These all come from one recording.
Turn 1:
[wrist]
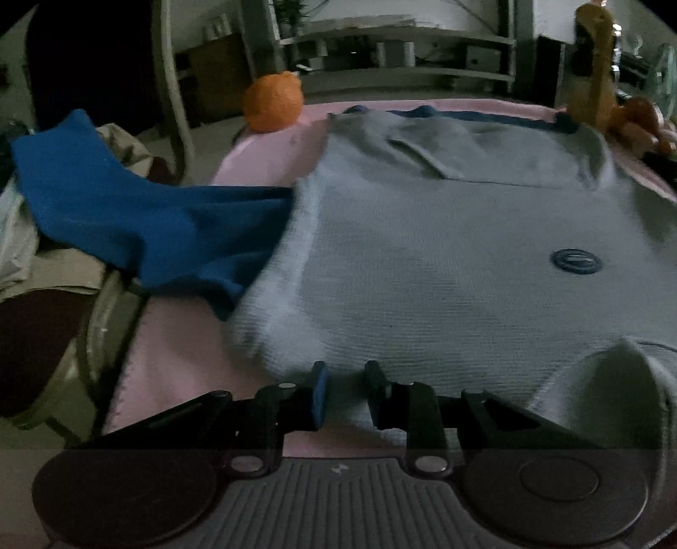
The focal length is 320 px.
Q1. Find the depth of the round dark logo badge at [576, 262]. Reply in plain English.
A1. 7.3 inches from the camera.

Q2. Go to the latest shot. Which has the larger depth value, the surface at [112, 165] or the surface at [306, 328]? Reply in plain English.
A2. Farther: the surface at [112, 165]

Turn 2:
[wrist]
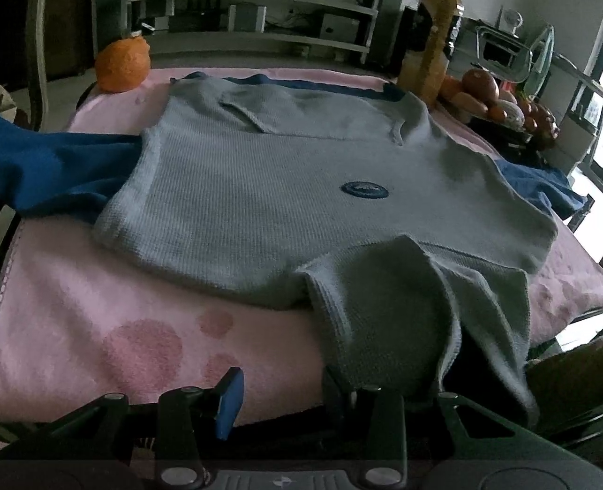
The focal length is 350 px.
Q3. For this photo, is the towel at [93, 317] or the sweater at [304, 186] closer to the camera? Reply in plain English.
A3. The towel is closest.

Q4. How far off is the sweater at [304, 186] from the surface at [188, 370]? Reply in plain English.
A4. The distance is about 8.0 inches.

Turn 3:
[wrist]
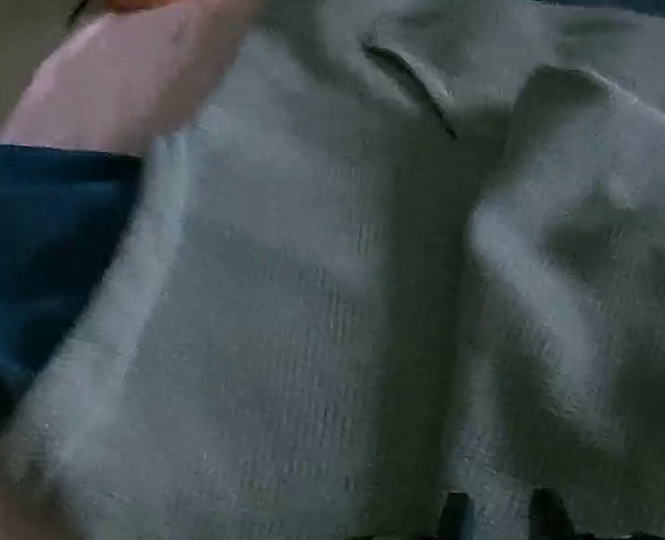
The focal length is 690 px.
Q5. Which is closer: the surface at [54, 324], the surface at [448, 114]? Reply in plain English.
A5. The surface at [54, 324] is closer to the camera.

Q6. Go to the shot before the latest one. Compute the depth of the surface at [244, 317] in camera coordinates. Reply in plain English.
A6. It's 8.5 inches away.

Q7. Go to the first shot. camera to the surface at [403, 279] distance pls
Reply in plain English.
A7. The camera is 7.5 inches from the surface at [403, 279].

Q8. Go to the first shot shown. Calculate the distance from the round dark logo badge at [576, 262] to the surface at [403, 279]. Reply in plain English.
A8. Close to 5.4 inches.

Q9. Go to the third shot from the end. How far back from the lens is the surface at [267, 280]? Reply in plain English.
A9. It's roughly 6.8 inches from the lens.

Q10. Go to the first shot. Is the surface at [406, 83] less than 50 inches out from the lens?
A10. nope

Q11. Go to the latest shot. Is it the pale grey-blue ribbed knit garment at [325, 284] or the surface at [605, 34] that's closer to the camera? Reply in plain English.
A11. The pale grey-blue ribbed knit garment at [325, 284], I think.

